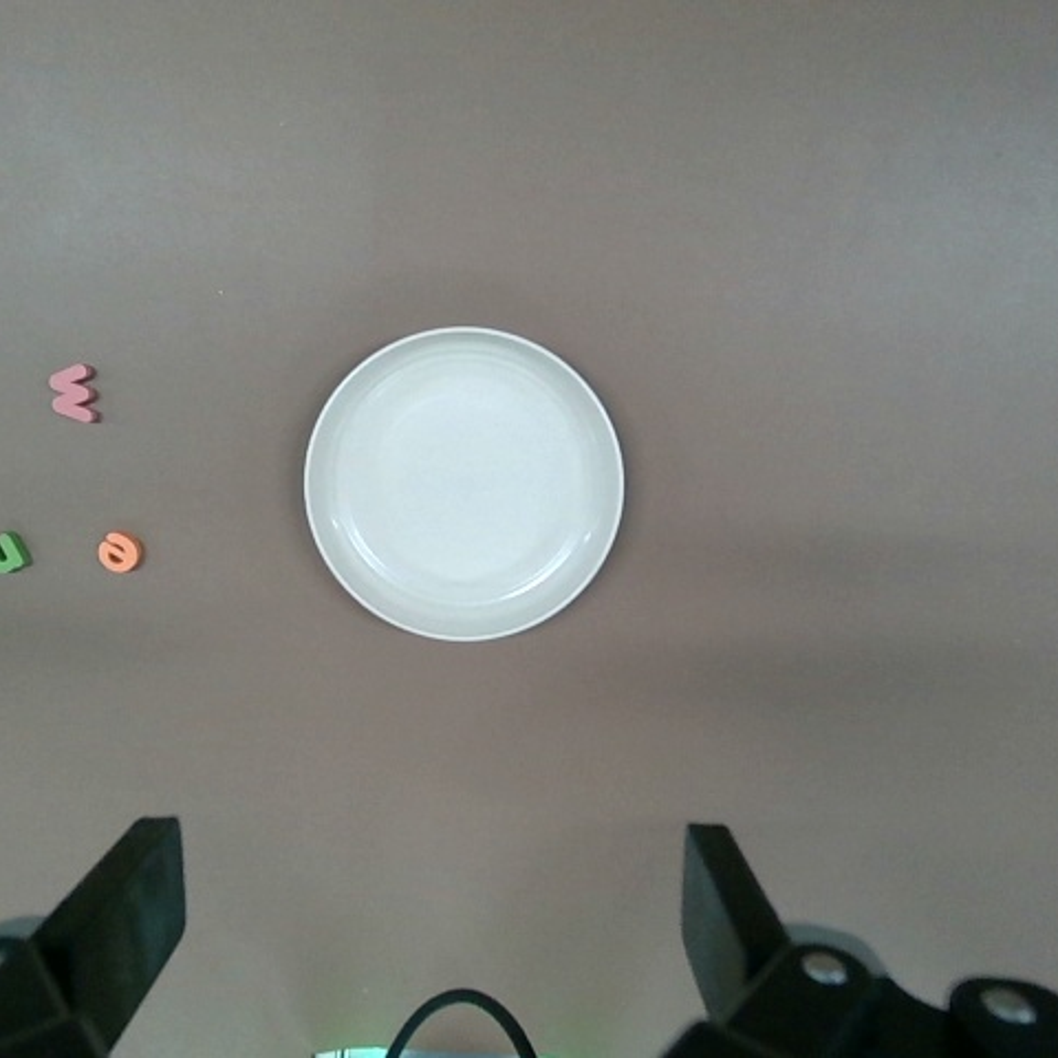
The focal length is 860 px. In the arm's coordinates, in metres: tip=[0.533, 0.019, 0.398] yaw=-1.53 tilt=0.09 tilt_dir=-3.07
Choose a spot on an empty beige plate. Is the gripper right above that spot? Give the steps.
Empty beige plate: pixel (463, 483)
Spot straight below the gripper: (472, 497)
Offset right in the picture ≈ -0.006 m
Offset up in the picture ≈ 0.009 m
Picture right, in the arm's axes = (cos(yaw), sin(yaw)) = (cos(-1.53), sin(-1.53)) = (0.041, -0.999)
Picture up, in the arm's axes = (-sin(yaw), cos(yaw)) = (0.999, 0.041)
Move = offset right × picture right + offset up × picture up = -0.006 × (0.041, -0.999) + 0.009 × (0.999, 0.041) = (0.009, 0.006) m
Target = tip + move = (0.533, 0.019) + (0.009, 0.006) = (0.542, 0.025) m
Distance to move = √(0.009² + 0.006²) = 0.011 m
Lined up (within 0.02 m)? 0.011 < 0.02, so yes
